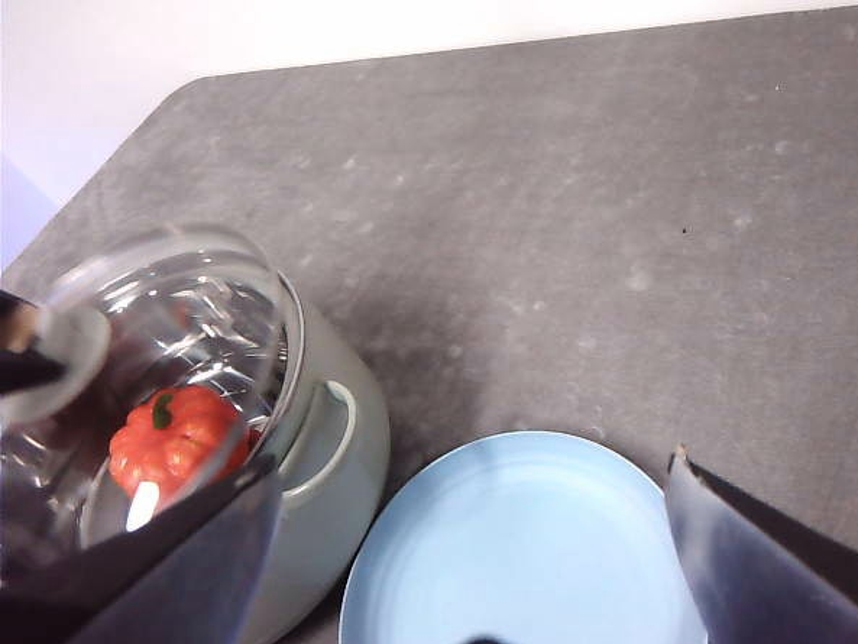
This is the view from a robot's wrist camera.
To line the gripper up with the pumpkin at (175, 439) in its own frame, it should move 174 mm to the left and 117 mm down.
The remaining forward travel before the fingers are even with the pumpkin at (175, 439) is 222 mm.
